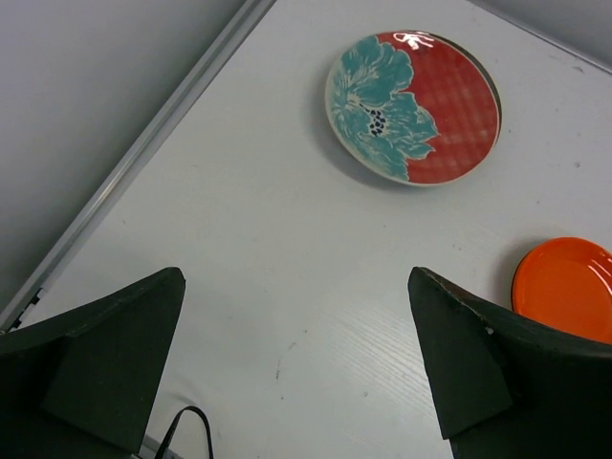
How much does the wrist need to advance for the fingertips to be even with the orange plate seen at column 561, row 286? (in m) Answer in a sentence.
For the fingertips to be even with the orange plate seen at column 561, row 286, the arm must advance 0.146 meters.

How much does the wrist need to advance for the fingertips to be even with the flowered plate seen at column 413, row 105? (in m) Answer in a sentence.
For the fingertips to be even with the flowered plate seen at column 413, row 105, the arm must advance 0.337 meters.

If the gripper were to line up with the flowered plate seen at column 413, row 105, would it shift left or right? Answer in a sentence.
With the gripper as reference, the flowered plate seen at column 413, row 105 sits to the right.

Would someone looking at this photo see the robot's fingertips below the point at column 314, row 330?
No.

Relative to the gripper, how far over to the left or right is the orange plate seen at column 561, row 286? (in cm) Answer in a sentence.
The lateral move that lines the hand up with the orange plate seen at column 561, row 286 is 30.3 centimeters to the right.

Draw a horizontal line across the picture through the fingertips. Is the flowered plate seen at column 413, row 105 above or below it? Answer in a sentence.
The flowered plate seen at column 413, row 105 appears above the fingertips in the picture.

